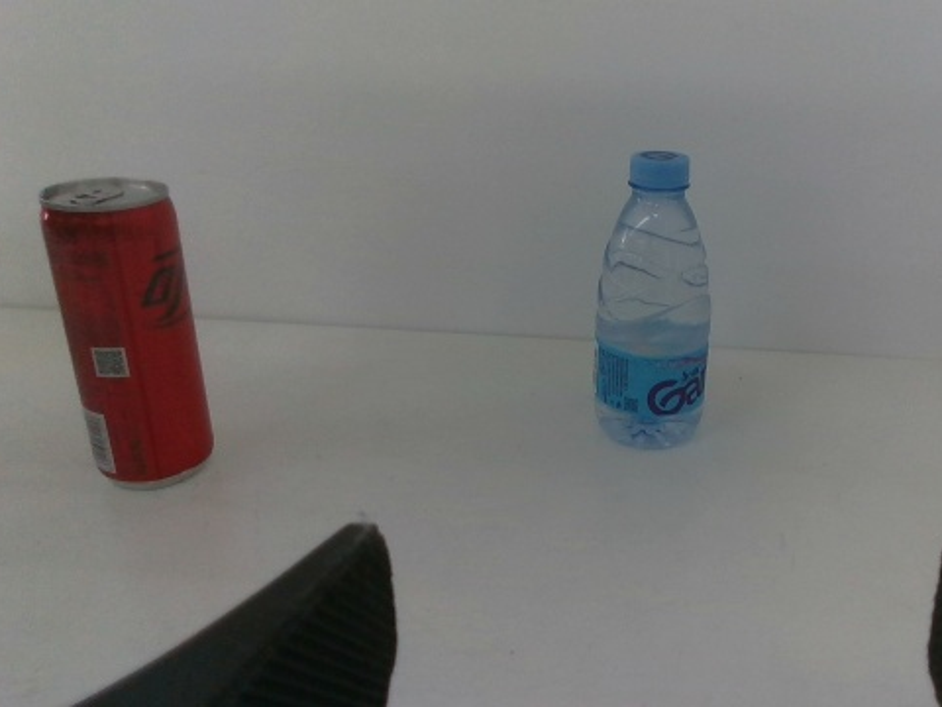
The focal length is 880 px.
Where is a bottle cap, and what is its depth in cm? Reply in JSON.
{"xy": [660, 167], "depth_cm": 46.6}
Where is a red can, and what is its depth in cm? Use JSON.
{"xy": [110, 218], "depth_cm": 40.4}
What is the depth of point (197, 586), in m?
0.394
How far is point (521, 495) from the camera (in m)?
0.467
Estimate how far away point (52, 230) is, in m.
0.405
